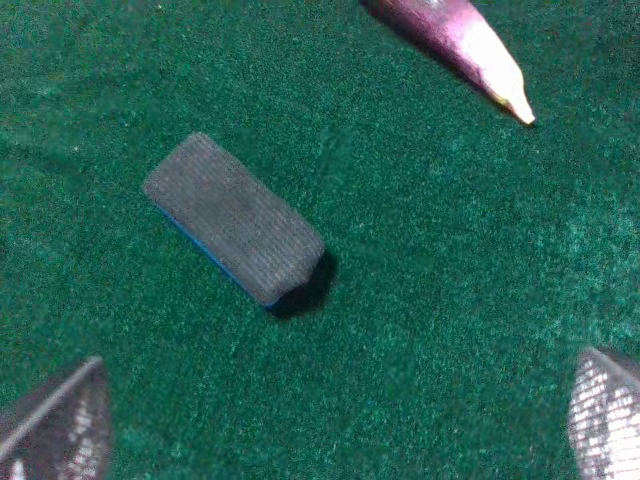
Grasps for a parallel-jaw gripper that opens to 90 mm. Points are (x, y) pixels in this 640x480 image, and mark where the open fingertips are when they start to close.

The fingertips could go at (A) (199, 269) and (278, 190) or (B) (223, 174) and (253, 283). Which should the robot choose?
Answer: A

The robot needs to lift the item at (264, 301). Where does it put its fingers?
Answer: [[193, 269], [280, 188]]

